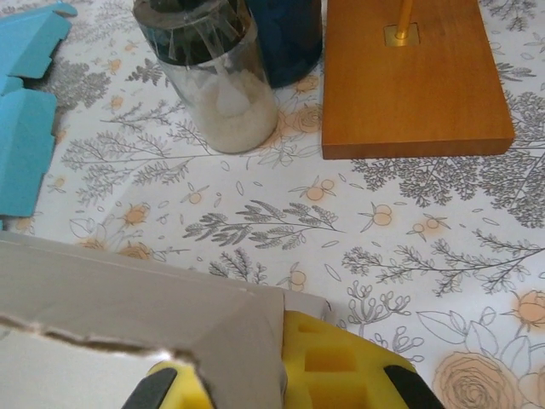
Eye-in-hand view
How far does the surface at (501, 294) lie from the point of view of this shot? (in mm)
Answer: 181 mm.
Report the depth value at the surface at (404, 347). (in mm)
Answer: 179 mm.
Find which of the surface at (174, 120) and the surface at (498, 306) lies farther from the camera.
Answer: The surface at (174, 120).
What's farther from the viewpoint: the surface at (531, 51) or the surface at (334, 279)?
Answer: The surface at (531, 51).
In this picture, how far from the camera is the surface at (385, 72)? (in mm)
Answer: 247 mm.
What's the 3D distance the surface at (501, 294) to the surface at (385, 72)? (in mm)
Answer: 168 mm.
